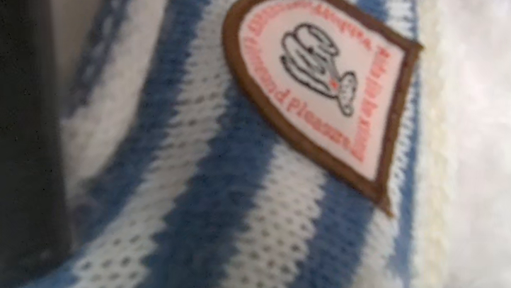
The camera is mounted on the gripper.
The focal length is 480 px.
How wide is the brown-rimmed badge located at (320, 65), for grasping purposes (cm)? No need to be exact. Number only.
4
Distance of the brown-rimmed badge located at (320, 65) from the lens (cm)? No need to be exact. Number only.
9
